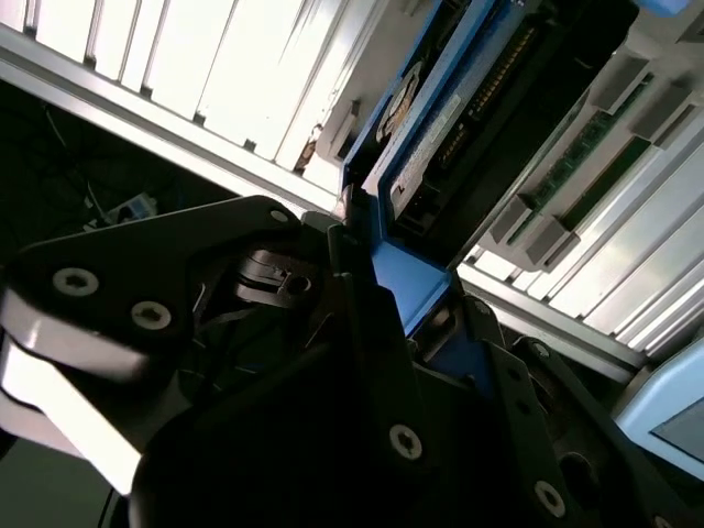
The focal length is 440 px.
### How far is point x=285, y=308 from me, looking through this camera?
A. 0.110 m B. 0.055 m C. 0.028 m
A. 0.110 m

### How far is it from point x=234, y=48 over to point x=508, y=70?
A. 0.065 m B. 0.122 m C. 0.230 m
C. 0.230 m

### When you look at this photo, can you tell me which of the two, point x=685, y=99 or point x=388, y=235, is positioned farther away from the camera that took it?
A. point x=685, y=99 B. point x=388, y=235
A. point x=685, y=99

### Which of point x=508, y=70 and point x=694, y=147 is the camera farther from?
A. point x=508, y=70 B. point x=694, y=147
B. point x=694, y=147

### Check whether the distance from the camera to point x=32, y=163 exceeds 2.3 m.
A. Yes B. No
B. No

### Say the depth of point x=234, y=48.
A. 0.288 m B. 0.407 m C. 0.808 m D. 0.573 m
A. 0.288 m

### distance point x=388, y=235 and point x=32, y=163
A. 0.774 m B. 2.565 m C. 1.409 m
C. 1.409 m

